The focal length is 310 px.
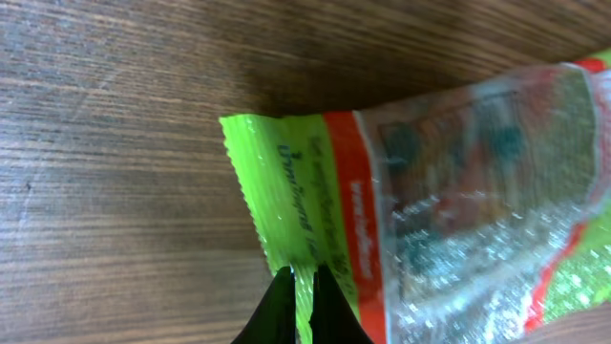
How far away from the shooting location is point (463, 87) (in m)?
0.100

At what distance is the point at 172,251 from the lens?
0.093 m

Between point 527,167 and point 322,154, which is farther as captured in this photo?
point 527,167

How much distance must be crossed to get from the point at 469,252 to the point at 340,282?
0.049 metres

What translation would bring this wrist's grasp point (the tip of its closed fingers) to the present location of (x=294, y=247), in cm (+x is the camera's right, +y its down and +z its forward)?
(-0.3, -1.1, -0.1)

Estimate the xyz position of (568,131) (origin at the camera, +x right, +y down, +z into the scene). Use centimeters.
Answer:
(9.3, -1.5, 10.9)

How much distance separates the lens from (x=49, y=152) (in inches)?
2.78

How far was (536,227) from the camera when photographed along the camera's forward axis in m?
0.118

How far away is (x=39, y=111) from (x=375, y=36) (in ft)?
0.270

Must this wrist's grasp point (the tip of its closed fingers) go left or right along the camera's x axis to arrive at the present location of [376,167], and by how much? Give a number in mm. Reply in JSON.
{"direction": "right", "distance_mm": 22}

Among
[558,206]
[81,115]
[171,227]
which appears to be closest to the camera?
[81,115]

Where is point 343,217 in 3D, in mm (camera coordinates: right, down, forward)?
(11, 14, 94)

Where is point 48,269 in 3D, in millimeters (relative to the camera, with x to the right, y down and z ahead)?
(-70, 26, 83)

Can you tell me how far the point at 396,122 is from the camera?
0.300 feet

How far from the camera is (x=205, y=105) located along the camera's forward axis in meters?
0.078

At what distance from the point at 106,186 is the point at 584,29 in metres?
0.161

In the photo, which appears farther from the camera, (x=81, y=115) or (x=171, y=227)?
(x=171, y=227)

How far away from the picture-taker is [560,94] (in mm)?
105

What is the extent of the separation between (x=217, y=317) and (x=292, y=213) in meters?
0.054

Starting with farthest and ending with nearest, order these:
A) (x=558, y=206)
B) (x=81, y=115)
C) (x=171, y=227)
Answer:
(x=558, y=206), (x=171, y=227), (x=81, y=115)

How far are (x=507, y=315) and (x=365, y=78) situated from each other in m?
0.128

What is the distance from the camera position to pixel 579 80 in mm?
106

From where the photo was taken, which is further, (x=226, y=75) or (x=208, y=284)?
(x=208, y=284)

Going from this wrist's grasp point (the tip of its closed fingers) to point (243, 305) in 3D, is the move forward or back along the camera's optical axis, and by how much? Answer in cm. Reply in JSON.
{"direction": "forward", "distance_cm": 1.9}

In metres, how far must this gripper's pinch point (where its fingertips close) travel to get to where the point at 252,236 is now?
0.022

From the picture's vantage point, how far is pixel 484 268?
0.117 m
